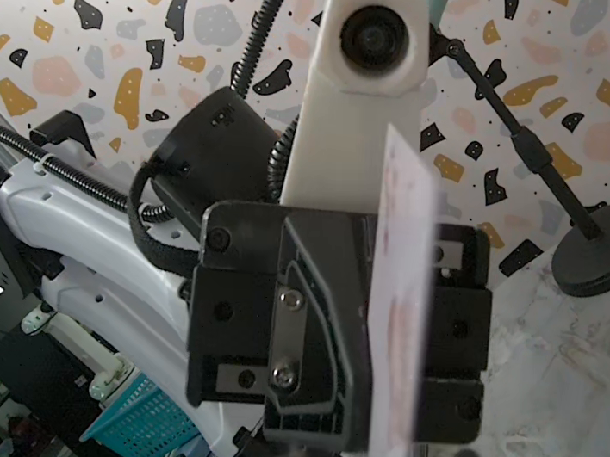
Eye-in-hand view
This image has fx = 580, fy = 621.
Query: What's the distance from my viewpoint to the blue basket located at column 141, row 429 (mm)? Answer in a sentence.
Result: Seen from the camera, the blue basket located at column 141, row 429 lies at a depth of 1011 millimeters.
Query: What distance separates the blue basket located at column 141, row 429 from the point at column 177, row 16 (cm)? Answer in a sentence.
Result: The blue basket located at column 141, row 429 and the point at column 177, row 16 are 61.9 centimeters apart.
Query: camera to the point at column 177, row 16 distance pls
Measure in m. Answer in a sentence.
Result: The camera is separated from the point at column 177, row 16 by 0.718 meters.
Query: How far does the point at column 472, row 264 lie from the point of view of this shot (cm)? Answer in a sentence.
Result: Looking through the camera, the point at column 472, row 264 is about 20.7 centimeters away.
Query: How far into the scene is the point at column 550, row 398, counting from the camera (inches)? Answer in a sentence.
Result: Looking through the camera, the point at column 550, row 398 is about 18.7 inches away.
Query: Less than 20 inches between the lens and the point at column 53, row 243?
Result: yes
